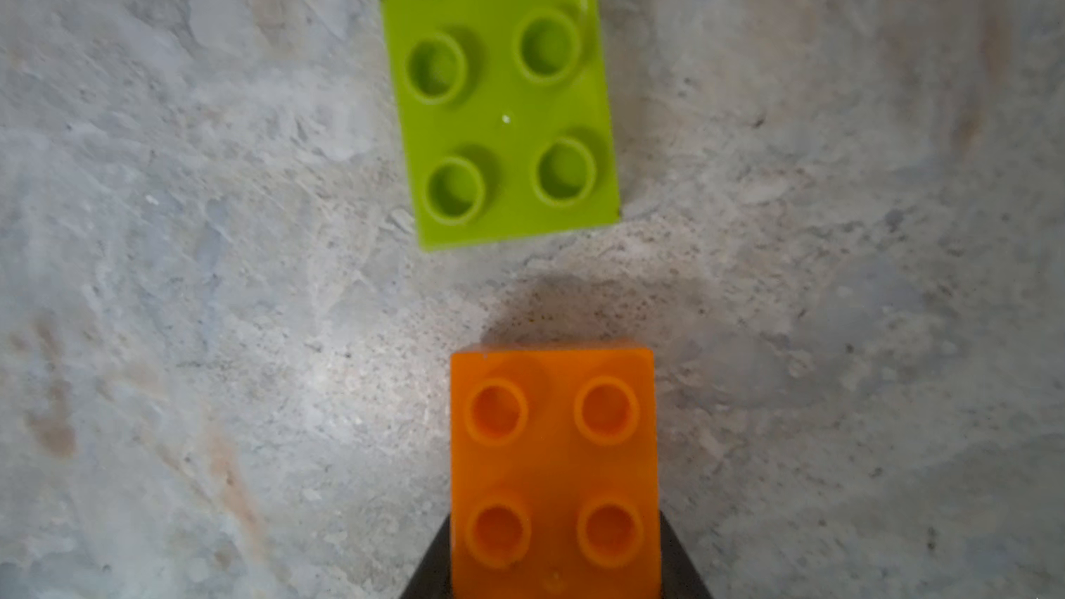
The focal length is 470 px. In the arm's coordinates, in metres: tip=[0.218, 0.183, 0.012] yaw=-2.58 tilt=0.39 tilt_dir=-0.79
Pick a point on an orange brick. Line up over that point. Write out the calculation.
Orange brick: at (551, 440)
Spot straight below the gripper: (550, 529)
Gap right in the picture ≈ 0.002 m
Gap up in the picture ≈ 0.025 m
Picture right, in the arm's axes = (cos(yaw), sin(yaw)) = (cos(-2.58), sin(-2.58)) = (-0.846, -0.533)
Picture up, in the arm's axes = (-sin(yaw), cos(yaw)) = (0.533, -0.846)
Move = gap right × picture right + gap up × picture up = 0.002 × (-0.846, -0.533) + 0.025 × (0.533, -0.846) = (0.012, -0.022) m
Target = tip + move = (0.218, 0.183) + (0.012, -0.022) = (0.230, 0.161) m
Distance to move = √(0.012² + (-0.022)²) = 0.025 m
Lined up already (within 0.02 m)? 0.025 ≥ 0.02, so no
